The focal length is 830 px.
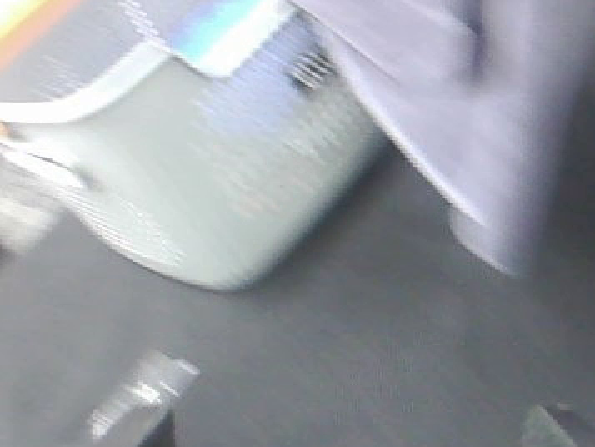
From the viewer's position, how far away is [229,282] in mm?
608

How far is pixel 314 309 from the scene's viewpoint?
55.6cm

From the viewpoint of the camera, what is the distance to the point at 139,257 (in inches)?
25.51

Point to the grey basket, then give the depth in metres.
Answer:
(232, 162), 0.546 metres

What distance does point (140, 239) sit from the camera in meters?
0.600

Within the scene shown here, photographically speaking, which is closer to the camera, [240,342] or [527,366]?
[527,366]

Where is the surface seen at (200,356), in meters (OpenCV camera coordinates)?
(-0.066, 0.091, 0.575)

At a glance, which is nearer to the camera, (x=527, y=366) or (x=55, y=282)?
(x=527, y=366)

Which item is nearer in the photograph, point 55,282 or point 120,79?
point 120,79

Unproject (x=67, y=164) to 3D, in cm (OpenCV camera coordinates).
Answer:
(-14.4, -3.7, 53.6)

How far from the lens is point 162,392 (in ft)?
1.858

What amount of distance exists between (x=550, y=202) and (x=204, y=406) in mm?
258

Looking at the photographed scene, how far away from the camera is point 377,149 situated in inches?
25.05

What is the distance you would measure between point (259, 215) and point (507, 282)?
179mm

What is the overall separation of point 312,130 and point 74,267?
26.9 centimetres

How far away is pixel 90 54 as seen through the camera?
26.38 inches

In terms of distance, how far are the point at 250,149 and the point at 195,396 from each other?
0.166 metres

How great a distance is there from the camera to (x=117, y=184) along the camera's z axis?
1.768 feet

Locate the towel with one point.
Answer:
(480,64)
